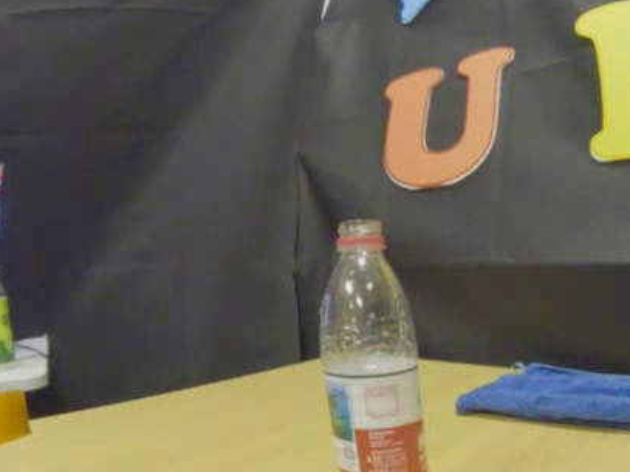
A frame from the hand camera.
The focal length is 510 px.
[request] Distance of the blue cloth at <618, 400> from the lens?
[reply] About 42.6 cm
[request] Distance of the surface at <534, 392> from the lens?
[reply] About 49.5 cm
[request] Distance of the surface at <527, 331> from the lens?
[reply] About 80.0 cm
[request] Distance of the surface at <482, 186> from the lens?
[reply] About 91.6 cm
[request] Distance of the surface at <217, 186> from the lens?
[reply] About 139.1 cm
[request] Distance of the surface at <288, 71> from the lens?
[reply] About 154.2 cm
